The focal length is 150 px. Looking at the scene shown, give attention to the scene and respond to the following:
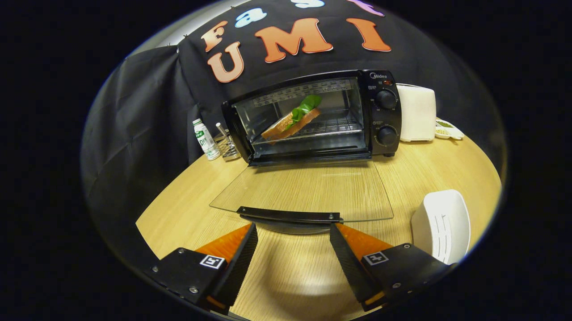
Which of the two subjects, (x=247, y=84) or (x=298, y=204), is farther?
(x=247, y=84)

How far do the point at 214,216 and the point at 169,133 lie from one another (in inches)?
33.26

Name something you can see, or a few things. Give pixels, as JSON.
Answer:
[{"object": "wire holder", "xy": [227, 145]}, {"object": "green leaf", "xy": [295, 121]}, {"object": "white boxy appliance", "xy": [418, 113]}, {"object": "pale wood-grain counter", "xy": [447, 169]}]

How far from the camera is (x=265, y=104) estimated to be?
0.245m

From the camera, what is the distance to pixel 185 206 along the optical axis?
306 mm

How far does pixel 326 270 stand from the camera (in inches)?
4.58

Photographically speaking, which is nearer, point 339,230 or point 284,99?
point 339,230

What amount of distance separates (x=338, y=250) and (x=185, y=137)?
1061 mm

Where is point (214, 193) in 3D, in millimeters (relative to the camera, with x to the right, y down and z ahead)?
(-187, 77, 318)

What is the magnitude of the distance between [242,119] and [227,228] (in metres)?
0.238

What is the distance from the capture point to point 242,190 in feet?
0.967

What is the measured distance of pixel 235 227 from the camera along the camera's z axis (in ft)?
0.690

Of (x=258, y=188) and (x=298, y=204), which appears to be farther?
(x=258, y=188)

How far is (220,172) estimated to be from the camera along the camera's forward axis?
16.19 inches

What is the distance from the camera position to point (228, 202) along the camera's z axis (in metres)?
0.272

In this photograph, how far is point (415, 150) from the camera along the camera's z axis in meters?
0.235

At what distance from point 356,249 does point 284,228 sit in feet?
0.338

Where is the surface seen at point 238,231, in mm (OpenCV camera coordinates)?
(-50, 72, 121)
